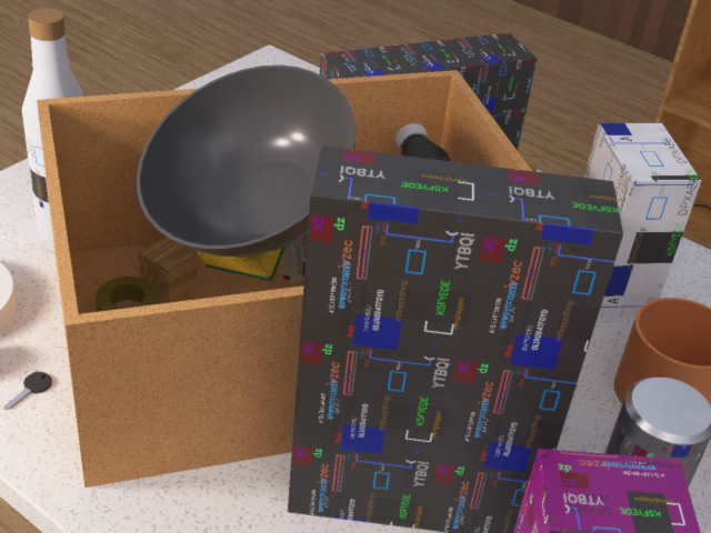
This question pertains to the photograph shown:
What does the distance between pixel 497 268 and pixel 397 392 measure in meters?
0.127

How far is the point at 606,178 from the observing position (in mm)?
975

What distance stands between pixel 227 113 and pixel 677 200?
409mm

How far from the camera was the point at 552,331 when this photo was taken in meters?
0.665

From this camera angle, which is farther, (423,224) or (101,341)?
(101,341)

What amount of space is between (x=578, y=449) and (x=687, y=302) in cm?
16.9

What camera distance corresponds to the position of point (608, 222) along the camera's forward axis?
24.40 inches

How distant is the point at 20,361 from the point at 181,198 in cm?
20.1

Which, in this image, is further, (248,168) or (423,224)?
(248,168)

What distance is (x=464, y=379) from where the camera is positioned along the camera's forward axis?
69.8 cm

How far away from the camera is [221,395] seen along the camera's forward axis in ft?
2.575

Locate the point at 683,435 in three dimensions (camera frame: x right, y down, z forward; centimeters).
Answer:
(23.2, 12.0, 73.5)

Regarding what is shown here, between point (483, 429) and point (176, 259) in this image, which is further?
point (176, 259)

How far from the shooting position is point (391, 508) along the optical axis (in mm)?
788

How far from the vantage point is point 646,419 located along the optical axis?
2.442ft

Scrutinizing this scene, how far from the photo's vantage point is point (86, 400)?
747 millimetres

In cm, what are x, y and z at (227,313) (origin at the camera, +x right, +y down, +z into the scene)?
(-9.0, 3.3, 73.4)
